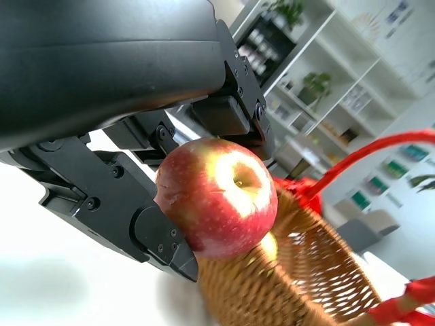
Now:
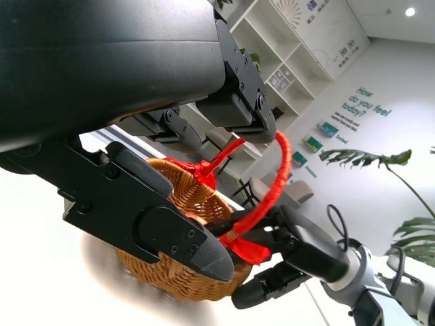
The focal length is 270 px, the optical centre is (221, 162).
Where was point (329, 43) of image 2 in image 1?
[413, 56]
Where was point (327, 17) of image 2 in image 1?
[411, 29]
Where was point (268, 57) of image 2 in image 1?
[340, 76]
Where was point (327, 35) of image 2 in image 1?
[411, 48]
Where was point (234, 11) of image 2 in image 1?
[304, 33]
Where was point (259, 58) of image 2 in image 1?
[331, 77]
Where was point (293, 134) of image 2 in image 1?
[370, 158]
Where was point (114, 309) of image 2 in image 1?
out of view
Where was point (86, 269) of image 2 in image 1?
[168, 295]
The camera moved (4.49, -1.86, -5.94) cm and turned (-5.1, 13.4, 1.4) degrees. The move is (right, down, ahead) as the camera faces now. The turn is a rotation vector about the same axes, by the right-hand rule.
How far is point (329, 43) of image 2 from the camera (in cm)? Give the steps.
Match in image 1: (413, 56)
Lens distortion: small
Corrected for the turn = (413, 56) rotated by (5.1, -13.4, -1.4) degrees = (333, 39)
Disparity in x = 333 - 329 = 4 px, too small to triangulate
Depth by eye ≈ 354.3 cm
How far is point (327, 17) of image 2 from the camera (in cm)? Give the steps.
Match in image 1: (411, 29)
Lens distortion: small
Corrected for the turn = (411, 29) rotated by (5.1, -13.4, -1.4) degrees = (332, 13)
Disparity in x = 332 - 327 = 5 px, too small to triangulate
Depth by eye ≈ 339.7 cm
